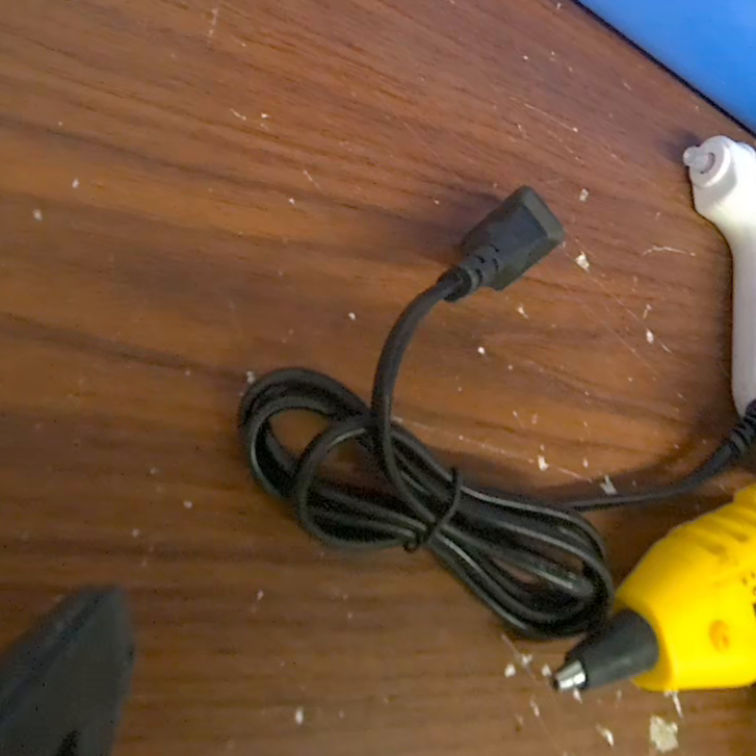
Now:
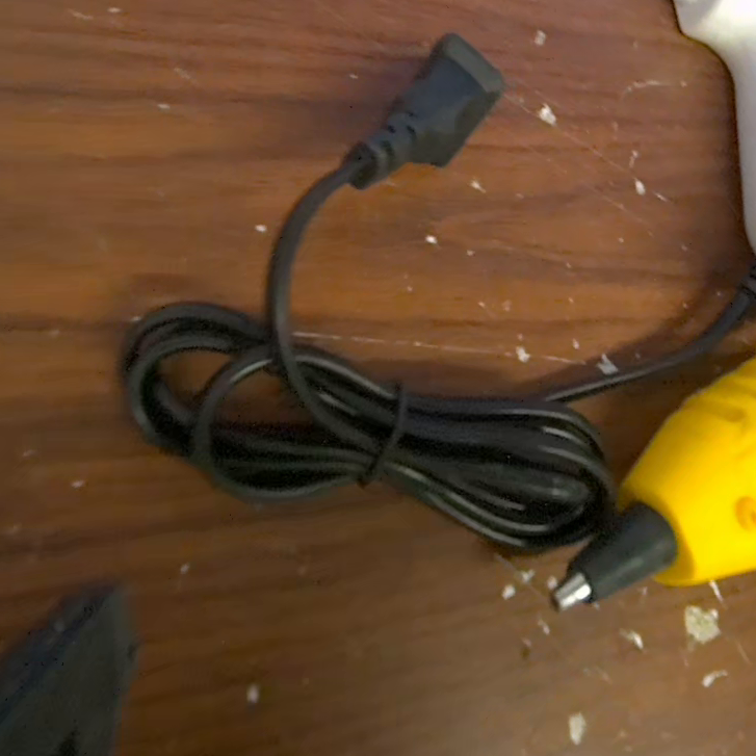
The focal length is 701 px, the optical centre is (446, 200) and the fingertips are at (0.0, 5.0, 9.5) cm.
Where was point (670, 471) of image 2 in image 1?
[658, 587]
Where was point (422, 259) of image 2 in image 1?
[472, 366]
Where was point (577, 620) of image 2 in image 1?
[563, 707]
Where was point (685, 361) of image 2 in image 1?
[672, 496]
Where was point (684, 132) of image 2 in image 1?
[689, 296]
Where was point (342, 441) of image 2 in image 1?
[409, 510]
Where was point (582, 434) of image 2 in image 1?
[591, 541]
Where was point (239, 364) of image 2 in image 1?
[339, 429]
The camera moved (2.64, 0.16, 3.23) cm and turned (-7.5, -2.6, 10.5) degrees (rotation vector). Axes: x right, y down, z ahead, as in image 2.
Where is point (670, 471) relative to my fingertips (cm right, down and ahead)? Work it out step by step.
Match in image 1: (658, 587)
Lens distortion: small
Without the rotation = (658, 587) rotated by (7.5, 2.6, -10.5) degrees = (736, 435)
Shift in x = 736 - 670 = 66 px
Pixels from centre = 736 - 446 = 290 px
Depth = (focal length × move right - pixels from centre × move ahead) / shift = (701 × 2.64 - 290 × 3.23) / 66 = (1850.64 - 936.7) / 66 = 913.94 / 66 = 13.8 cm
Right of the camera ≈ 4.4 cm
Down from the camera ≈ 5.0 cm
From the fingertips = (right, down, depth) - fingertips = (4.4, 5.0, 13.8) - (0.0, 5.0, 9.5) = (4.4, 0.0, 4.3) cm
Would closing now pinch that exact spot? no
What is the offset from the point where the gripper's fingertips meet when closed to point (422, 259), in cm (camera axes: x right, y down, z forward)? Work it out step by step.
Match in image 1: (472, 366)
Lens distortion: small
Without the rotation = (472, 366) rotated by (7.5, 2.6, -10.5) degrees = (524, 262)
Shift in x = 524 - 422 = 102 px
Pixels from centre = 524 - 446 = 78 px
Depth = (focal length × move right - pixels from centre × move ahead) / shift = (701 × 2.64 - 78 × 3.23) / 102 = (1850.64 - 251.94) / 102 = 1598.7 / 102 = 15.7 cm
Right of the camera = (x - centre x) × depth / focal length = (422 - 446) × 15.7 / 701 = -0.5 cm
Down from the camera = (y - centre y) × depth / focal length = (259 - 200) × 15.7 / 701 = 1.3 cm
From the fingertips = (right, down, depth) - fingertips = (-0.5, 1.3, 15.7) - (0.0, 5.0, 9.5) = (-0.5, -3.7, 6.2) cm
Would closing now pinch that exact spot? no
